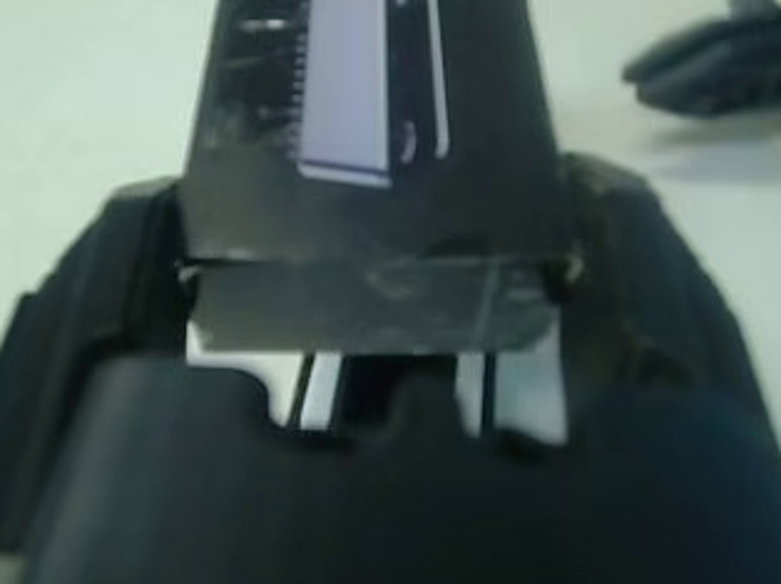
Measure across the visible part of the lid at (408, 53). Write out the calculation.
Actual span ≈ 5.1 cm
Edge pixels: (210, 53), (536, 53)
Span in pixels = 536 - 210 = 326 px
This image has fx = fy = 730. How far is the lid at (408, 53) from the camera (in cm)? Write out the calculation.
Distance = focal length * actual span / span in pixels = 730 * 5.1 / 326 = 11.4 cm
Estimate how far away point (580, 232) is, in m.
0.10
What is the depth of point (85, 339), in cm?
7.5
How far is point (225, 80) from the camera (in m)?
0.11
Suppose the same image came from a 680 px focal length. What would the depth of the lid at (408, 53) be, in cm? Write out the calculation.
Distance = focal length * actual span / span in pixels = 680 * 5.1 / 326 = 10.6 cm
